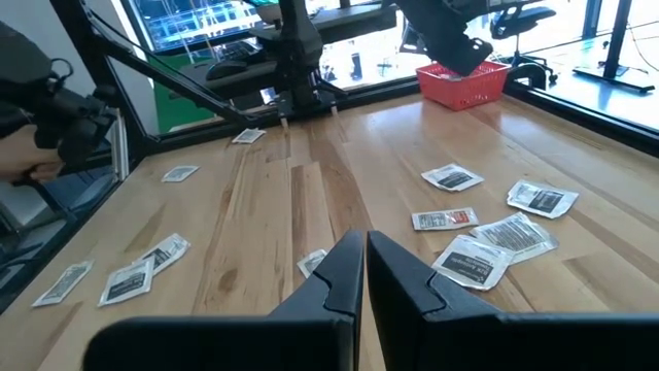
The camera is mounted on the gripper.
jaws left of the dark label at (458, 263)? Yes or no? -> yes
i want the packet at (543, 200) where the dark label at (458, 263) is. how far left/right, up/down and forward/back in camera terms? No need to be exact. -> 11cm left / 5cm down / 5cm back
